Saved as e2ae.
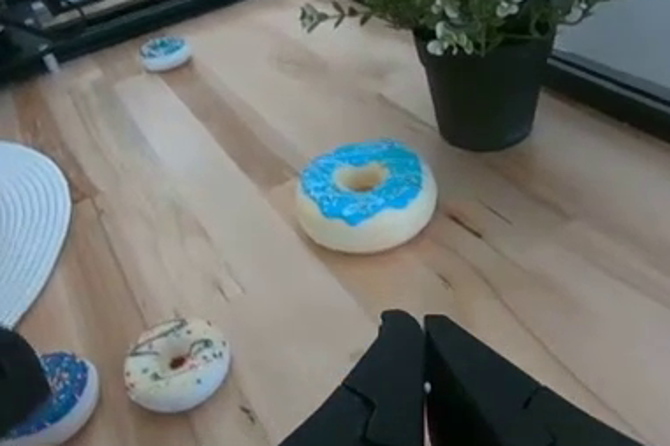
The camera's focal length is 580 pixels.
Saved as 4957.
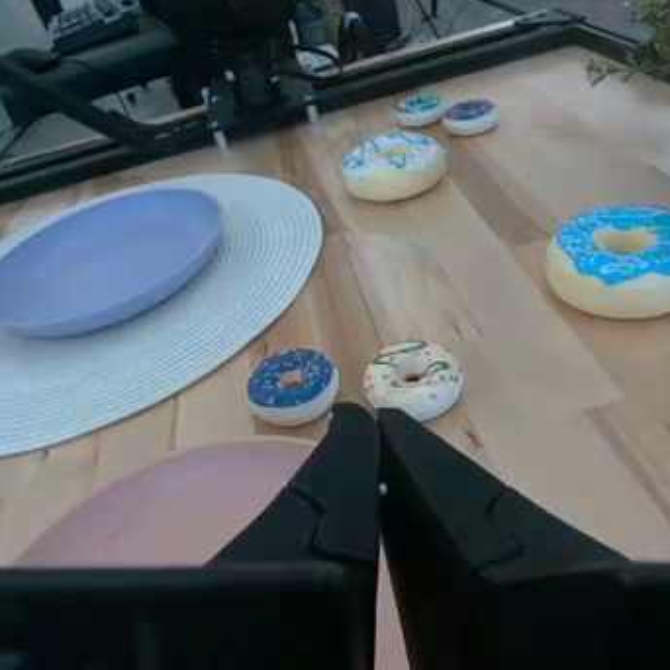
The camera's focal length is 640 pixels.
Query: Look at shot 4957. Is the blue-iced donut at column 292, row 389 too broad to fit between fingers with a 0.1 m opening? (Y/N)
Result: N.
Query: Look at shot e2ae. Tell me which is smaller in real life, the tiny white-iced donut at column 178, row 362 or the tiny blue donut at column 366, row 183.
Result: The tiny white-iced donut.
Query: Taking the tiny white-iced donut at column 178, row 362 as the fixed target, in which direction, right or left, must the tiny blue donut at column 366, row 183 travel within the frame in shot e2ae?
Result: Left.
